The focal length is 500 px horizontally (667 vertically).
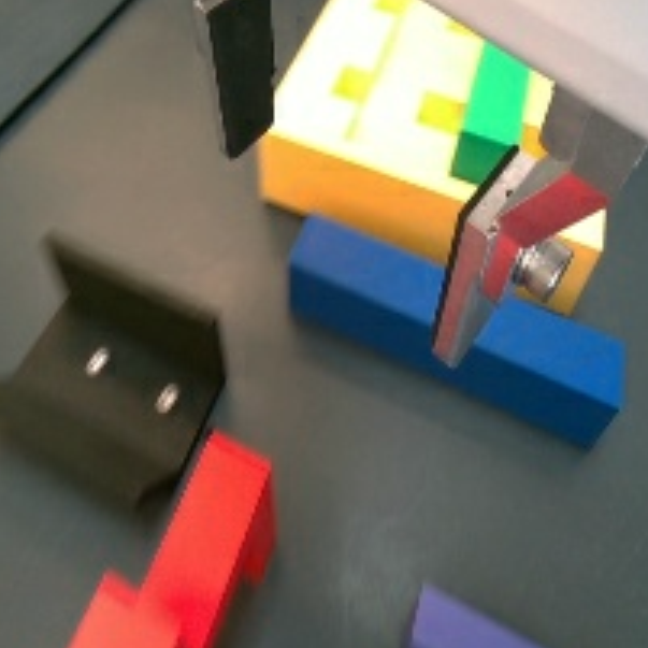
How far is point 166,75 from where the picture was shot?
46.3 centimetres

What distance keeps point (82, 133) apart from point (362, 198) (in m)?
0.248

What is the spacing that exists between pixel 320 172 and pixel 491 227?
0.251m

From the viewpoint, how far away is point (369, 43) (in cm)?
40.2

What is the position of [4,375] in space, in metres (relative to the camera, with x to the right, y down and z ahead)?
(-0.201, 0.024, 0.310)

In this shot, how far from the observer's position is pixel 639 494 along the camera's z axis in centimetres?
29.2

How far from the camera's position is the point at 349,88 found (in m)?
0.372

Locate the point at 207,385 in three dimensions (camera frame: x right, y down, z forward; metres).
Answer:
(-0.071, 0.028, 0.308)

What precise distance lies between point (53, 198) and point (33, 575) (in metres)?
0.222

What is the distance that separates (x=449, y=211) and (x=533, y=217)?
22.9 centimetres

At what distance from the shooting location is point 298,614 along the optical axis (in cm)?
25.5

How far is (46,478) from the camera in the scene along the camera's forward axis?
28.1 centimetres

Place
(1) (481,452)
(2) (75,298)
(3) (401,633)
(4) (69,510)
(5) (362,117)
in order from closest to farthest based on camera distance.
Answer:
(3) (401,633), (4) (69,510), (1) (481,452), (2) (75,298), (5) (362,117)

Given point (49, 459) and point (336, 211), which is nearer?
point (49, 459)

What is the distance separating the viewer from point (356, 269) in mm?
312

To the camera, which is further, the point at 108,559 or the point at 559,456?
the point at 559,456

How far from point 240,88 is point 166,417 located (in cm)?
18.2

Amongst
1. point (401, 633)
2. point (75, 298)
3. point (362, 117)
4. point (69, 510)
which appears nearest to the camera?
point (401, 633)

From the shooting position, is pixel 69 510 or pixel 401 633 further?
pixel 69 510

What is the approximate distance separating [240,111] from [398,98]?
0.768ft

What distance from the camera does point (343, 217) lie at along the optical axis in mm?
367

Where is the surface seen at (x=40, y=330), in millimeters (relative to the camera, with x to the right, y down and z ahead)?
(-188, 3, 327)

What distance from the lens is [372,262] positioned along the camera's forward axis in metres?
0.315
